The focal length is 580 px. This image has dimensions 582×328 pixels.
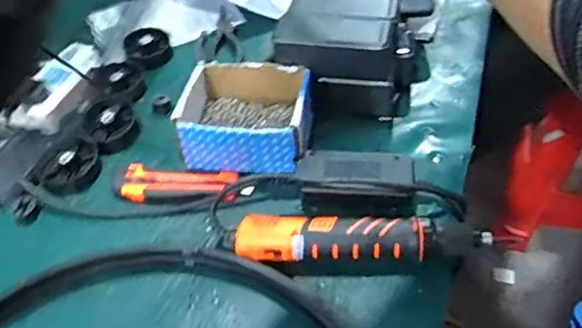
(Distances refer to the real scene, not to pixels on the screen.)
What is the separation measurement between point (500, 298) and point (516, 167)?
304mm

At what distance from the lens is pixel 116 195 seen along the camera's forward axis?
0.65 metres

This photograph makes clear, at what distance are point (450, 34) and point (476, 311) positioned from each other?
71.4 centimetres

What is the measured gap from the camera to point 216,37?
0.81m

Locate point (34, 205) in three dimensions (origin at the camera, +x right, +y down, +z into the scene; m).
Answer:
(-0.276, 0.045, 0.628)

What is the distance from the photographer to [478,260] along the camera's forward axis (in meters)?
1.32

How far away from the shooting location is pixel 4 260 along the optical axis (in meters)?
0.60

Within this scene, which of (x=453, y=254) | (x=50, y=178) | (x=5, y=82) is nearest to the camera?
(x=5, y=82)

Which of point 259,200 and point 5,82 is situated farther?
point 259,200

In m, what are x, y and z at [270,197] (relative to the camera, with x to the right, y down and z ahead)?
(-0.022, 0.036, 0.630)

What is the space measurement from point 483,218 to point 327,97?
0.77 metres

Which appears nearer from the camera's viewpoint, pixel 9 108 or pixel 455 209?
pixel 455 209

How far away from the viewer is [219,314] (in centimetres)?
55.5

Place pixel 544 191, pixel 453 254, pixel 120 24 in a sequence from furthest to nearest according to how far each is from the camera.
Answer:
pixel 544 191 → pixel 120 24 → pixel 453 254

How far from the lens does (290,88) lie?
0.67 m

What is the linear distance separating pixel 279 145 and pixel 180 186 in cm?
12.1

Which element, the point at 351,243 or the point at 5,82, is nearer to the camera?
the point at 5,82

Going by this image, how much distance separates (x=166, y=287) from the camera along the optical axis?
1.874ft

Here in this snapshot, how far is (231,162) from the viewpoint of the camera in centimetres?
63.2

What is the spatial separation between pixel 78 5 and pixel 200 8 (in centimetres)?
20.4

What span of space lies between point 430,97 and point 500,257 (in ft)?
2.58

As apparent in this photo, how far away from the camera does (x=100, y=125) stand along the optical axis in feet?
2.27

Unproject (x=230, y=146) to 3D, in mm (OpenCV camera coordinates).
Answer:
(-64, -18, 614)
